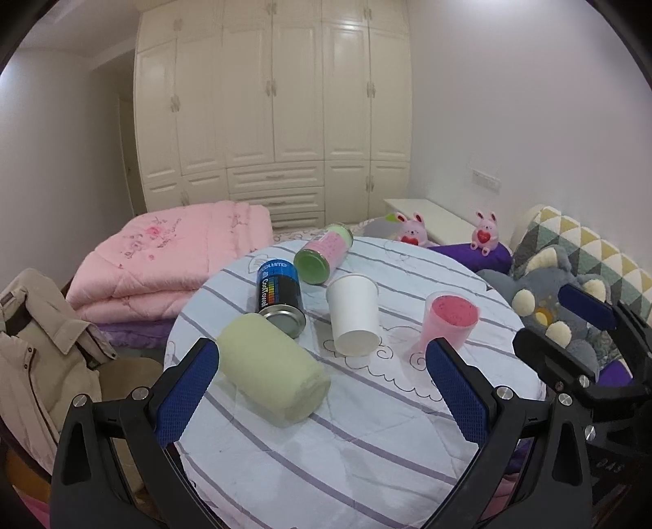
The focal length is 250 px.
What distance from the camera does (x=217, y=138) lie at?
1.647 m

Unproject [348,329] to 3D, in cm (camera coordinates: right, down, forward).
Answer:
(3.0, 6.6, 26.1)

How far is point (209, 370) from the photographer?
9.6 centimetres

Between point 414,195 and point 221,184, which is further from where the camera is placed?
point 414,195

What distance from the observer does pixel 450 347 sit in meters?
0.093

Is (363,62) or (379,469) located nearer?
(379,469)

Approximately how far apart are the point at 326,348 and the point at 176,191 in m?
2.039

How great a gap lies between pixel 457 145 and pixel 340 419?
1.713m

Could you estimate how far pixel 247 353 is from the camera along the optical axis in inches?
8.27

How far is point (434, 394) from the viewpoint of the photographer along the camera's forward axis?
0.229m

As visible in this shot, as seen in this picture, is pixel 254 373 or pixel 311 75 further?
pixel 311 75

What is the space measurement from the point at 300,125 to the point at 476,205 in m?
1.384

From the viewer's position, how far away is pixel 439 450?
169mm

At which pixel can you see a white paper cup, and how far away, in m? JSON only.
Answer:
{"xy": [353, 320], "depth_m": 0.270}

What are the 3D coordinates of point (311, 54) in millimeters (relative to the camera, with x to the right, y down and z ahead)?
(-65, -1646, 1414)

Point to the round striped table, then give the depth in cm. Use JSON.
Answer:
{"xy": [367, 456], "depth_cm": 17.5}

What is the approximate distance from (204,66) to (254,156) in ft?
2.975

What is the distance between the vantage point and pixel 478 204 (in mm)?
1265

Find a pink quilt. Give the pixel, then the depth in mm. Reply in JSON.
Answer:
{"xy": [179, 252], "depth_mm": 870}

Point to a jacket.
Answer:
(45,346)

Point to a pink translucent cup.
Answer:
(448,322)

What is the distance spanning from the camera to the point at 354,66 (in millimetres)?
1507

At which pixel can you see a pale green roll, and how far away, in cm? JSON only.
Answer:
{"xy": [273, 370], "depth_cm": 19.9}
